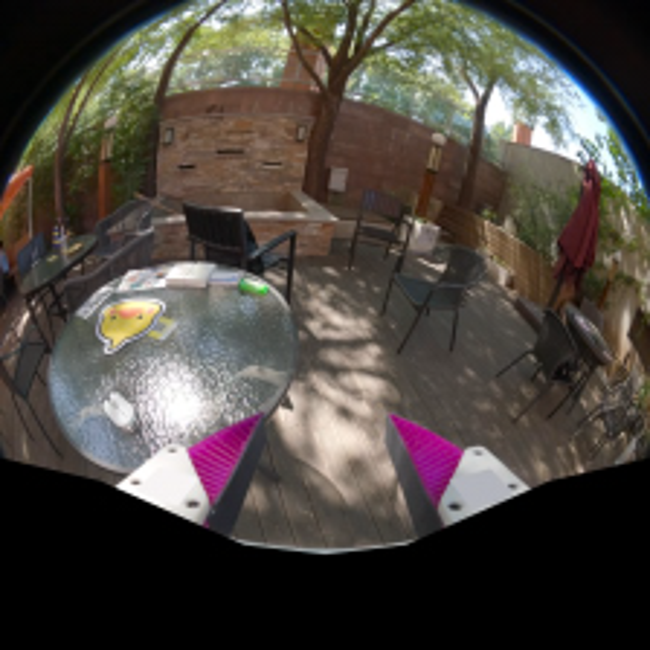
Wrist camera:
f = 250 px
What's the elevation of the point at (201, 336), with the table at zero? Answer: 0 mm
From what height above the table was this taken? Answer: 427 mm
